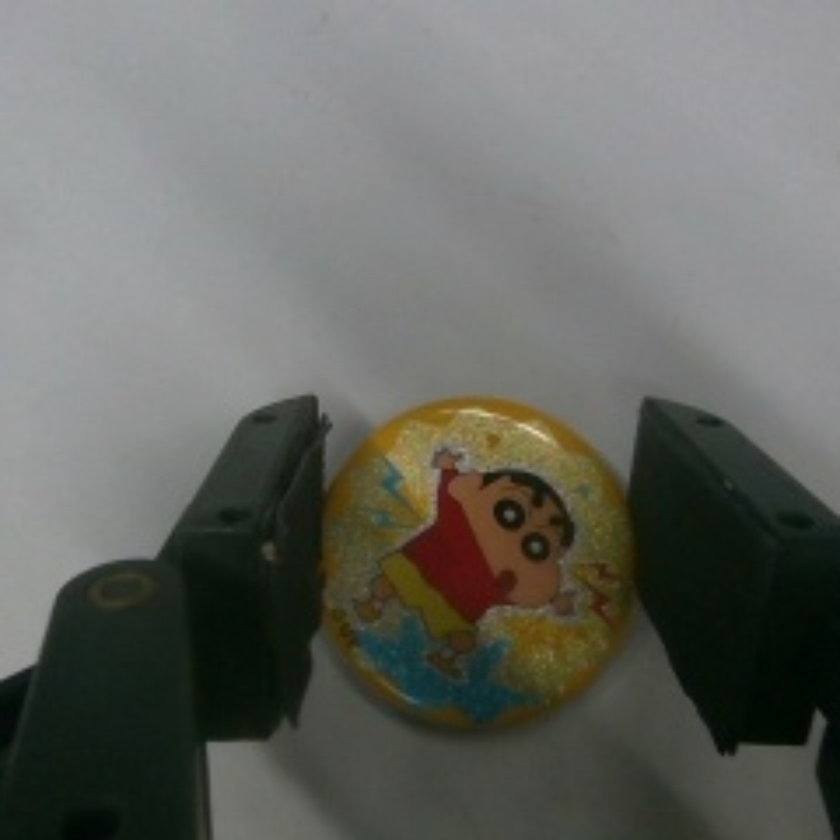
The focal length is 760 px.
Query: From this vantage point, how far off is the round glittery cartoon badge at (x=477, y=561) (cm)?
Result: About 8.6 cm
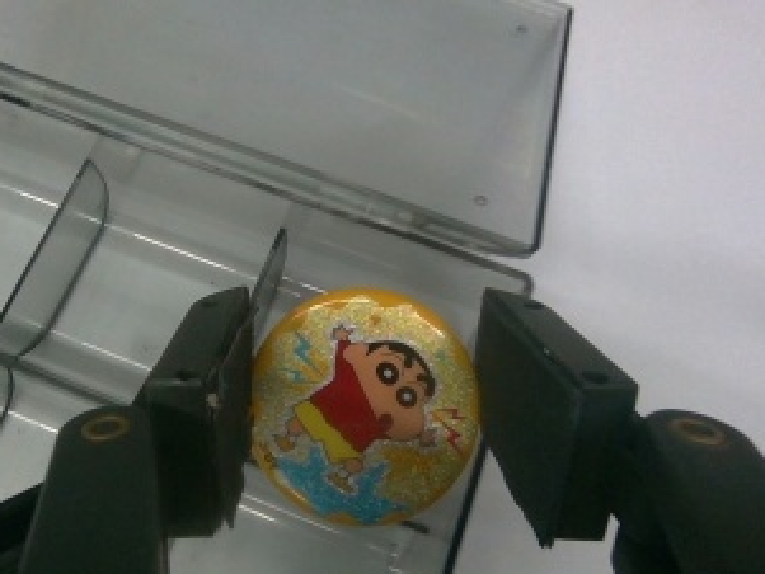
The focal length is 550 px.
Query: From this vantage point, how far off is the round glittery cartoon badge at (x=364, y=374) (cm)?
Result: About 8.6 cm
